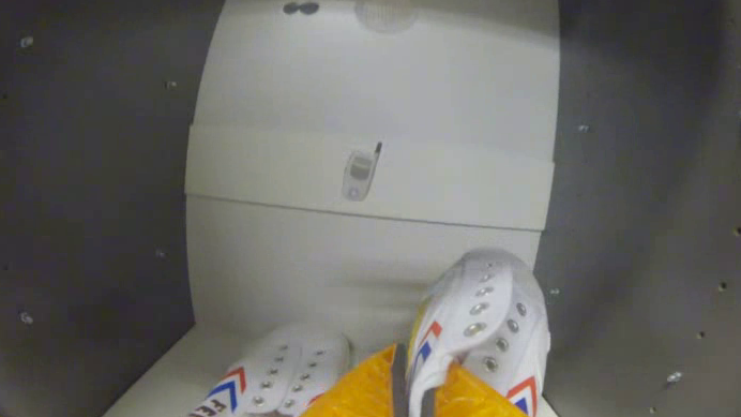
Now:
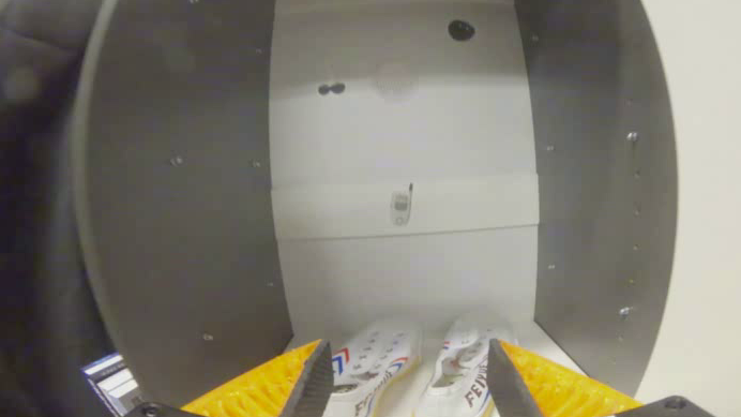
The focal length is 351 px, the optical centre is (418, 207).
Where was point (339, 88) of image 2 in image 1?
[311, 8]
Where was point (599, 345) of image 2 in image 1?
[612, 412]
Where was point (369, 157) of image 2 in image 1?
[329, 100]
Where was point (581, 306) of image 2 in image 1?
[597, 355]
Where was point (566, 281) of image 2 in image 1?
[572, 313]
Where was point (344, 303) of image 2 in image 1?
[259, 298]
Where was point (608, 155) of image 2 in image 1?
[689, 139]
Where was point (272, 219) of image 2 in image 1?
[184, 169]
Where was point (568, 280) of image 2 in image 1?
[574, 312]
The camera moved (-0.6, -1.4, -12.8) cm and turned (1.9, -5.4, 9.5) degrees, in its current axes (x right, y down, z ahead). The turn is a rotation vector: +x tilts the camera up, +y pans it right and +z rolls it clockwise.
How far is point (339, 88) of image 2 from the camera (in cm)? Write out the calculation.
Same point in image 1: (311, 8)
Lens distortion: too large to triangulate
Estimated depth ≈ 41.6 cm
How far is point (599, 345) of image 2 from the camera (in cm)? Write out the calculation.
Same point in image 1: (612, 412)
Lens distortion: too large to triangulate
Estimated depth ≈ 27.8 cm
